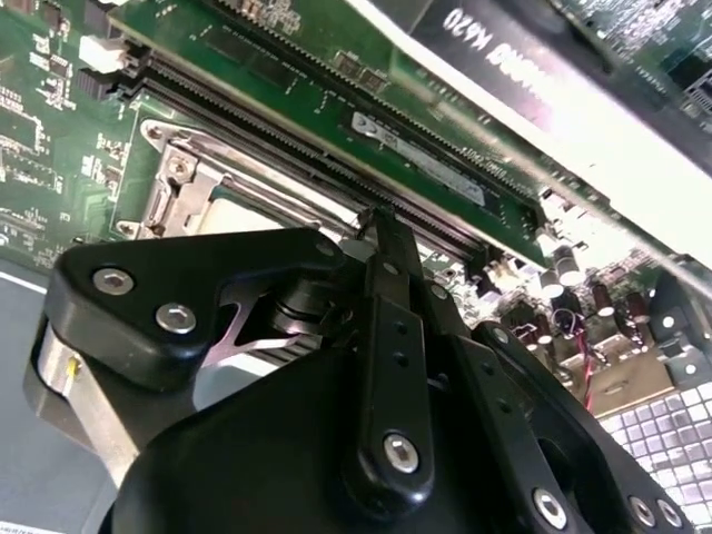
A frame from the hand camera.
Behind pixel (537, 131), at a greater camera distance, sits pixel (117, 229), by thirteen centimetres.
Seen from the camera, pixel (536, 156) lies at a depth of seven centimetres.
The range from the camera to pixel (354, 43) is thirteen centimetres.
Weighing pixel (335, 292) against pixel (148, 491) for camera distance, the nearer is pixel (148, 491).
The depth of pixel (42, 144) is sixteen centimetres.
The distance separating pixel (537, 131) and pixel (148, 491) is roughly seven centimetres.
